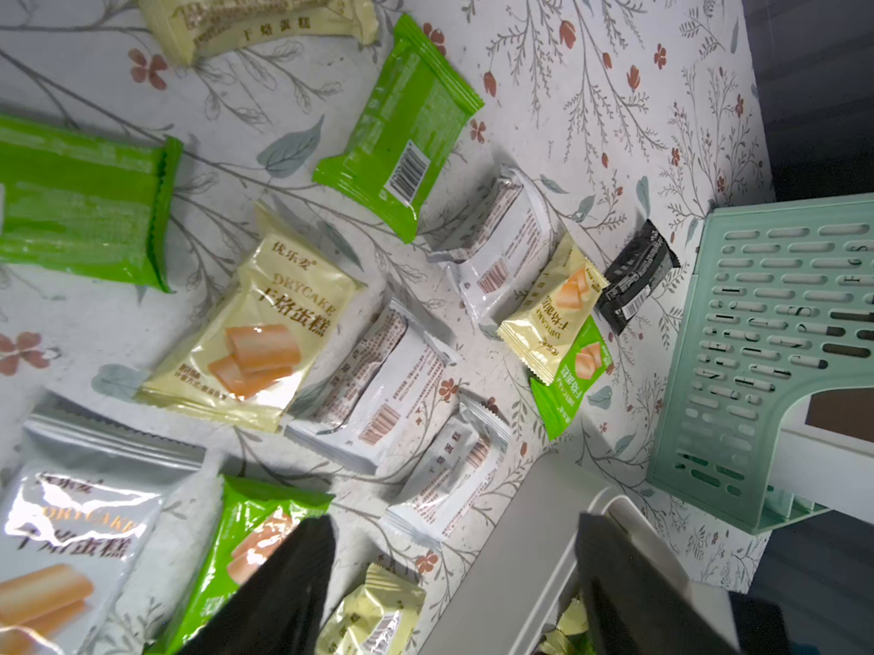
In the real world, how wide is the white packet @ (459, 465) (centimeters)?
Approximately 4.0cm.
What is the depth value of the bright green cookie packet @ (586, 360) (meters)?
It's about 0.270m away.
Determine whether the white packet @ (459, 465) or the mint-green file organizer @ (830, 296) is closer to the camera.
the white packet
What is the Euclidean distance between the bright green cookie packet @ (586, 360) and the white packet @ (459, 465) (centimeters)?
It comes to 12.3cm.
